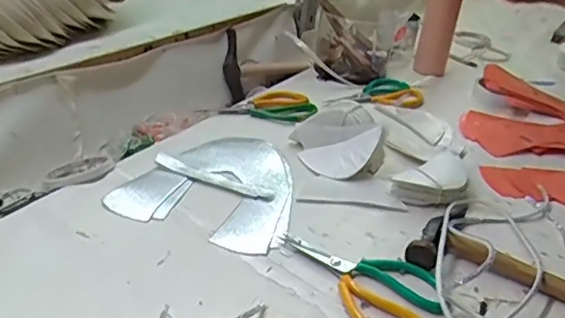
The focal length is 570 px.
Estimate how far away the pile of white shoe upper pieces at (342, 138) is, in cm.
78.8
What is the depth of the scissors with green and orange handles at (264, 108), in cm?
90.6
